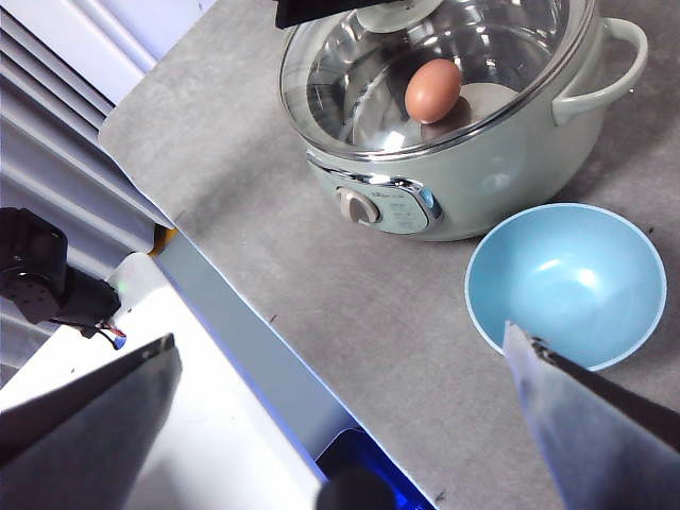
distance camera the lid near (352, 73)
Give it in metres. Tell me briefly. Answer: Maybe 0.452 metres.
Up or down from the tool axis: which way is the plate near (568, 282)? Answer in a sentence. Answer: To aim directly at the plate near (568, 282), the end effector must shift, in its own frame, down.
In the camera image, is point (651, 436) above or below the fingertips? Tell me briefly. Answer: In the camera image, point (651, 436) is below the fingertips.
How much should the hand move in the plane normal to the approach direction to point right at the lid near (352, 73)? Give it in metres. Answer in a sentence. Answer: In the gripper's frame, pointing the fingers straight at the lid near (352, 73) calls for a shift of 0.005 metres to the right and 0.067 metres up.
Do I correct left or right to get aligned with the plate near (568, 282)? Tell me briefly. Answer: Right!
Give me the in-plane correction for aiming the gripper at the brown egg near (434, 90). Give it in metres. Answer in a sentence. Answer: Move 0.071 metres to the right and 0.054 metres up.
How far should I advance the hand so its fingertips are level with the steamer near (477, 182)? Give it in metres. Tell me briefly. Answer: 0.208 metres forward.
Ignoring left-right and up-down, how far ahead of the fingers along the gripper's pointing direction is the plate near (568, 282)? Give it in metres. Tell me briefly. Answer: Approx. 0.205 metres.
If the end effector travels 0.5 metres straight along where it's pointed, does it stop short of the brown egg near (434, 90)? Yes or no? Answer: No
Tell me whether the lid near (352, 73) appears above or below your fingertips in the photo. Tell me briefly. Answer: In the photo, the lid near (352, 73) is above the fingertips.
